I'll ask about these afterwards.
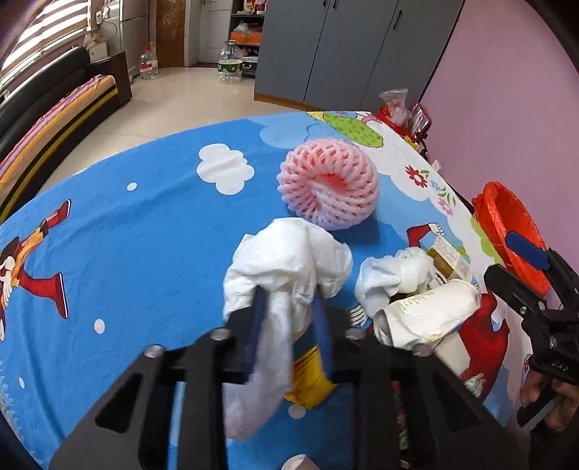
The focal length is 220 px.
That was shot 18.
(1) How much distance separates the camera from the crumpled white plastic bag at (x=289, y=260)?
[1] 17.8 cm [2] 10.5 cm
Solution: 2
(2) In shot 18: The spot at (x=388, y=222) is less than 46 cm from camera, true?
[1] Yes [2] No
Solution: 1
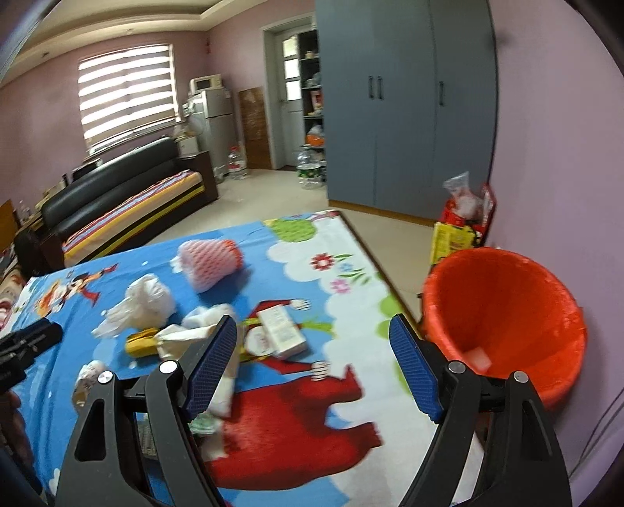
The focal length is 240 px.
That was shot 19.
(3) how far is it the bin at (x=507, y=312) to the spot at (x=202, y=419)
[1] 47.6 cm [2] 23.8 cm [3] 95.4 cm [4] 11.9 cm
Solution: 1
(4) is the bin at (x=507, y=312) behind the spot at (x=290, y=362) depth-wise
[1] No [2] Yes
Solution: 2
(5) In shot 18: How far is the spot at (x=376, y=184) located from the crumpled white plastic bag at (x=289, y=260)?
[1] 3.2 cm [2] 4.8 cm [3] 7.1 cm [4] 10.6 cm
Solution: 4
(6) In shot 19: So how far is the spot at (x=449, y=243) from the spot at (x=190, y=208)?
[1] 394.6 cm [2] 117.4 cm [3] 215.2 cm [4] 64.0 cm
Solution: 3
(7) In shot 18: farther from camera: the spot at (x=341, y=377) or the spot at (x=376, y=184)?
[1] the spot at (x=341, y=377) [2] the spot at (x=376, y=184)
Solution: 2
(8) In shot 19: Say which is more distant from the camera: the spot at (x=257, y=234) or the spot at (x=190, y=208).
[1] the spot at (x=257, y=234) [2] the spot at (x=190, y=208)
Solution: 2
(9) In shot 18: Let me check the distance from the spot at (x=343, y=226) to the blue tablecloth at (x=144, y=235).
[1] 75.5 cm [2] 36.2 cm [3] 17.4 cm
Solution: 3
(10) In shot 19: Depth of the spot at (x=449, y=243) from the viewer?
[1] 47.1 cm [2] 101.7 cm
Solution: 2
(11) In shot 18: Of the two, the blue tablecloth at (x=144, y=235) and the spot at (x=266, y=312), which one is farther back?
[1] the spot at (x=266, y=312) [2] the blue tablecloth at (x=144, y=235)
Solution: 2
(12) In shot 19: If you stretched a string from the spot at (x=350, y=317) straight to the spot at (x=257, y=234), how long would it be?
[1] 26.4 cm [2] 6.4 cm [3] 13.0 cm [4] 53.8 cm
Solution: 1
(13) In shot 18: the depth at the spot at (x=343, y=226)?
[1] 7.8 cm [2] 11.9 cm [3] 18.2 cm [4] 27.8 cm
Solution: 3
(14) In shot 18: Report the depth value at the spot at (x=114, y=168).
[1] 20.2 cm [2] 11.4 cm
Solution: 1
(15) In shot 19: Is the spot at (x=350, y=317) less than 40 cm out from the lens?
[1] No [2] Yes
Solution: 2
